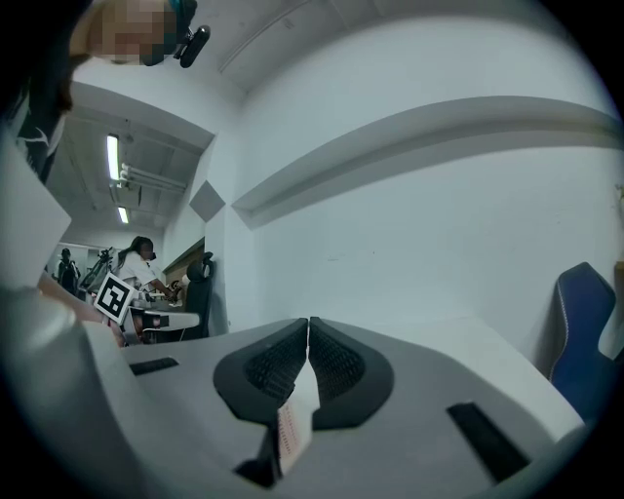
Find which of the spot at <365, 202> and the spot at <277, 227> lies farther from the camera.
The spot at <277, 227>
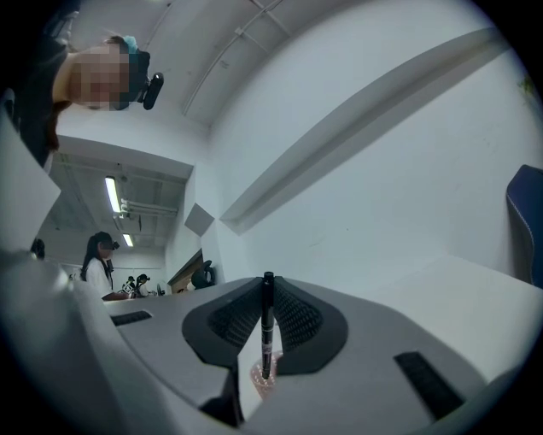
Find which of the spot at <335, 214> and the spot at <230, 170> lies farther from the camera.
The spot at <230, 170>
